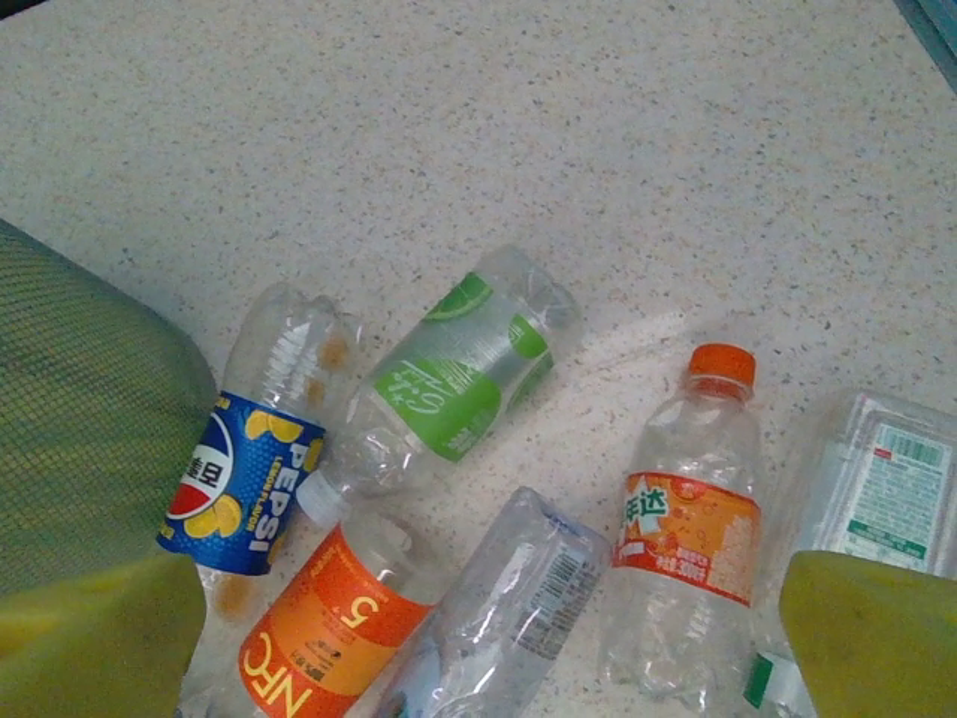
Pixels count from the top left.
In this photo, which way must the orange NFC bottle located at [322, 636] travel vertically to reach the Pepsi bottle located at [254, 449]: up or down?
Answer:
Up.
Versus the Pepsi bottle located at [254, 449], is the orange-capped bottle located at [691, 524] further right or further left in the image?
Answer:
Right.
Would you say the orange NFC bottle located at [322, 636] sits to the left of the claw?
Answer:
Yes.
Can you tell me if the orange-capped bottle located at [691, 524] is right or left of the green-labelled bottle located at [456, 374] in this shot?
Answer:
Right.
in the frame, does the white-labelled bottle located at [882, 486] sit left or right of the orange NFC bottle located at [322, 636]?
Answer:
Right.
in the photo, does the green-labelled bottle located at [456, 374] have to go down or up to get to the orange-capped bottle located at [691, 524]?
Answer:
Down.
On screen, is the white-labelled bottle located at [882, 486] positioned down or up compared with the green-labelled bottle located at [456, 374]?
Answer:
Down.
